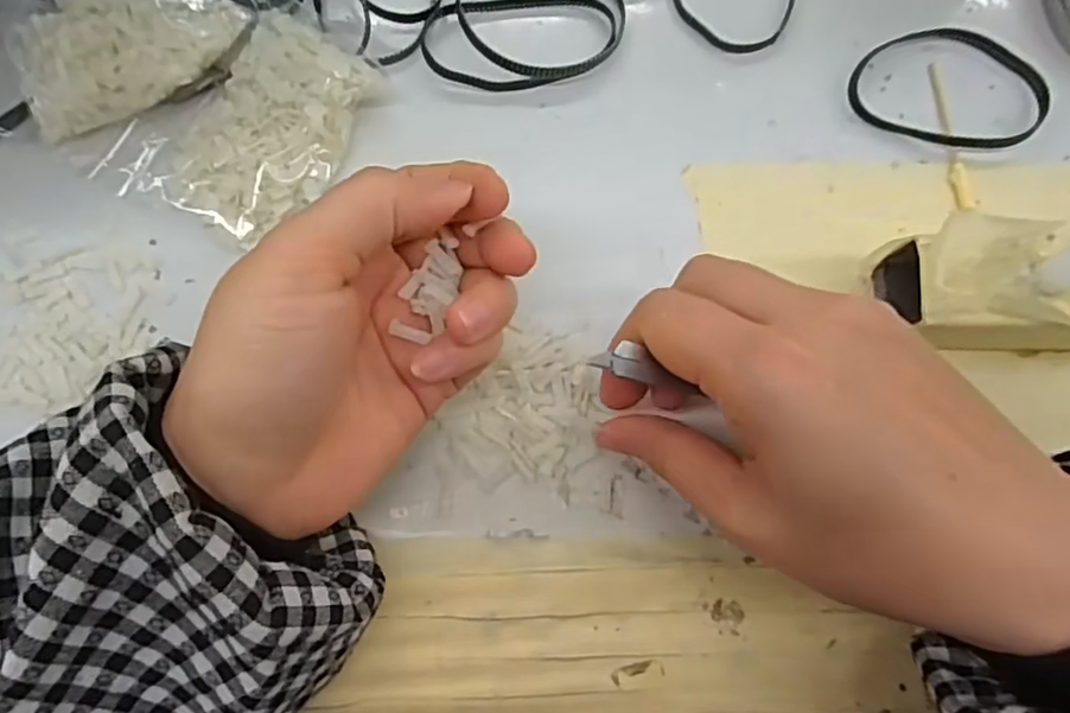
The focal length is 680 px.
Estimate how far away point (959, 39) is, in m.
0.253
